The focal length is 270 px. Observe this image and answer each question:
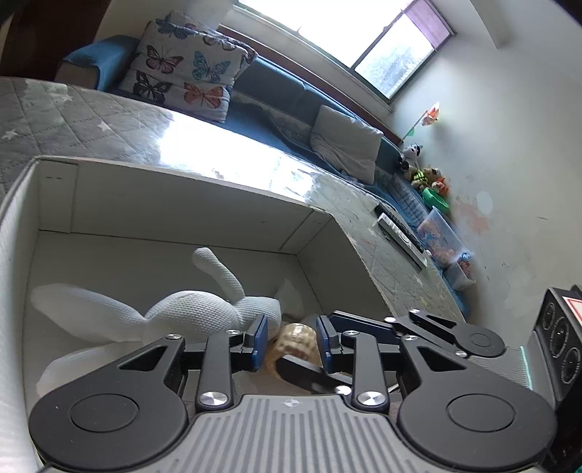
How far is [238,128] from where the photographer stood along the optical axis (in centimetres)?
132.6

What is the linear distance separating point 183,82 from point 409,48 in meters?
2.484

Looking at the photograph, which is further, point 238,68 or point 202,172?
point 238,68

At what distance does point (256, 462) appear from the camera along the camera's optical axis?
0.132ft

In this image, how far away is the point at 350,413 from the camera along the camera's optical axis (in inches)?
2.12

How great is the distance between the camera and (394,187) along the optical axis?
7.281ft

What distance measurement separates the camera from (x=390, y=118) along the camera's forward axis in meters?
2.583

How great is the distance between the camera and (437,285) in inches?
22.55

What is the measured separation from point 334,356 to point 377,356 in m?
0.024

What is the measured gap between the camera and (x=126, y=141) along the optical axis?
26.6cm

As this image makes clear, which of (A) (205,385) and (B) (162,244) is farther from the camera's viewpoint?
(B) (162,244)

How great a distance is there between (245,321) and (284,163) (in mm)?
381

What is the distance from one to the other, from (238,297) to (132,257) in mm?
96

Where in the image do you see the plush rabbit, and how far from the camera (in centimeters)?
[189,313], 13.5 centimeters

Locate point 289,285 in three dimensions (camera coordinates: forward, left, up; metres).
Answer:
(0.266, 0.004, -0.028)

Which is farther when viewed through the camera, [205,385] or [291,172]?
[291,172]

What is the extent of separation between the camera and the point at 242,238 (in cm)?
25.5

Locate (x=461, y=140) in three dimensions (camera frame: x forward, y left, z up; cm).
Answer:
(191.0, -148.8, 103.0)
